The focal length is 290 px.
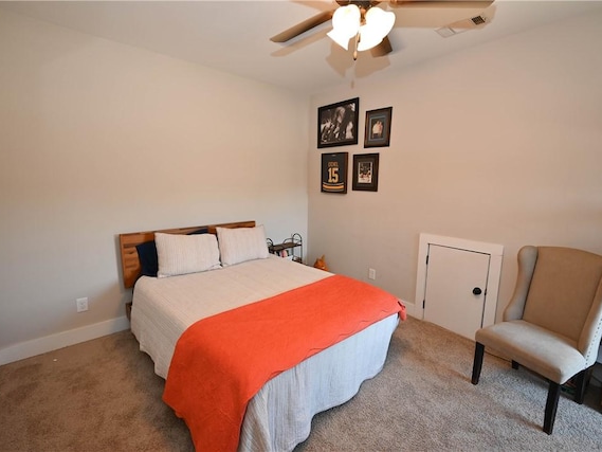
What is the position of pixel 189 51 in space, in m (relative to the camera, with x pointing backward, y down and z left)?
(-2.61, -1.56, 0.99)

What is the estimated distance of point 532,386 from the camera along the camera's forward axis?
198 cm

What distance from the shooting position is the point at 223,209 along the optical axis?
3.29 meters

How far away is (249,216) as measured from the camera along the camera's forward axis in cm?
352

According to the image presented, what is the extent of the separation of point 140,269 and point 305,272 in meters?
1.52

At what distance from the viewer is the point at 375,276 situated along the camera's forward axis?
339 cm

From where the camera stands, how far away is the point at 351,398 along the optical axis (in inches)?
74.0

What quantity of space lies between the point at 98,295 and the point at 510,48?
13.0 ft

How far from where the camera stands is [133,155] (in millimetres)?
2627

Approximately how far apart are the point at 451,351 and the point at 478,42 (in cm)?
256

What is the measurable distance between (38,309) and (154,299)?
3.45 ft

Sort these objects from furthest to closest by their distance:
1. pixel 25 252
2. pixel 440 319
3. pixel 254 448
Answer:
1. pixel 440 319
2. pixel 25 252
3. pixel 254 448

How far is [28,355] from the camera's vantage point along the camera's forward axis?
7.57 feet

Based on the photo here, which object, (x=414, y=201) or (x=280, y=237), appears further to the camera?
(x=280, y=237)

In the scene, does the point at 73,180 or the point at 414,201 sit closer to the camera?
the point at 73,180

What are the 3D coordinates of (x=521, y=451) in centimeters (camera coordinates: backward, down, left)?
(-151, 119, -116)

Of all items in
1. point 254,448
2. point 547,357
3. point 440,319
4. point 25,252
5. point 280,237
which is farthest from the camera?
point 280,237

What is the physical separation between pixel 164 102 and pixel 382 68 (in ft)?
7.02

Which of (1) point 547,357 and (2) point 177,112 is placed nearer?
(1) point 547,357

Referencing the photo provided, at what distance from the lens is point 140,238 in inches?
106

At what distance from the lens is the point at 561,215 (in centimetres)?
207

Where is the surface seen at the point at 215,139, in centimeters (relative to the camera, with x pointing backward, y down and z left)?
(-312, -93, 92)

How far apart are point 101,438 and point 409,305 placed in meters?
2.72
